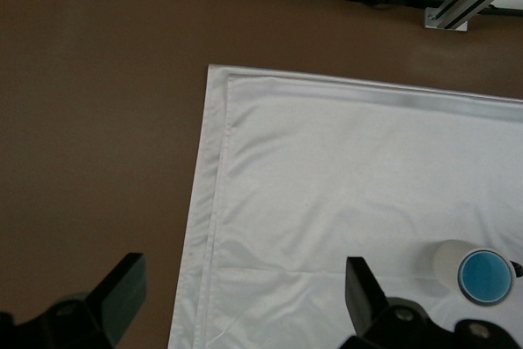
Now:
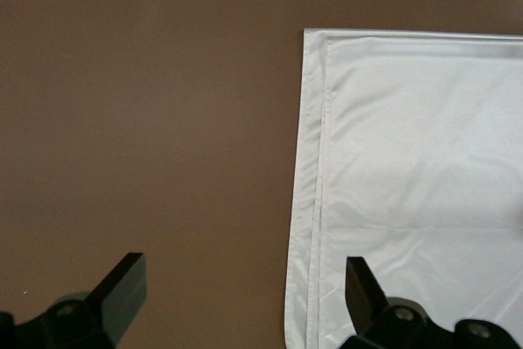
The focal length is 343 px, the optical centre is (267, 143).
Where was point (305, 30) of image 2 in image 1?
[210, 66]
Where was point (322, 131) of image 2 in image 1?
[220, 167]
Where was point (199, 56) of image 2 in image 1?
[105, 84]
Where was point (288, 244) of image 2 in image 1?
[177, 282]
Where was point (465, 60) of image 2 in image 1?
[363, 105]
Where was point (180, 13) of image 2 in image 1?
[91, 41]
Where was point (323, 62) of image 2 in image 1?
[225, 98]
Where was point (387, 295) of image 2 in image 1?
[276, 343]
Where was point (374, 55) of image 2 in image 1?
[276, 94]
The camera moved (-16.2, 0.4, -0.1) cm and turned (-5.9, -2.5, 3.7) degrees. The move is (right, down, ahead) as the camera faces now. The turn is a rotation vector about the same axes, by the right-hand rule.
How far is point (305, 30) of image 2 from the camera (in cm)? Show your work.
Same point in image 1: (210, 66)
Lens distortion: small
With the camera's turn undone = (210, 66) rotated by (5.9, 2.5, -3.7) degrees = (218, 32)
Shift in x = 218 - 305 = -87 px
Pixels from centre = 218 - 267 = -49 px
Depth = (focal length · move right - pixels from centre · move ahead) / shift = (343 · (-16.2) - (-49) · (-0.1)) / (-87) = (-5556.6 - 4.9) / (-87) = -5561.5 / (-87) = 63.9 cm
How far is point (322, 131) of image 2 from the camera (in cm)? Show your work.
Same point in image 1: (220, 167)
Lens distortion: small
With the camera's turn undone = (220, 167) rotated by (5.9, 2.5, -3.7) degrees = (236, 134)
Shift in x = 236 - 322 = -86 px
Pixels from centre = 236 - 267 = -31 px
Depth = (focal length · move right - pixels from centre · move ahead) / shift = (343 · (-16.2) - (-31) · (-0.1)) / (-86) = (-5556.6 - 3.1) / (-86) = -5559.7 / (-86) = 64.6 cm
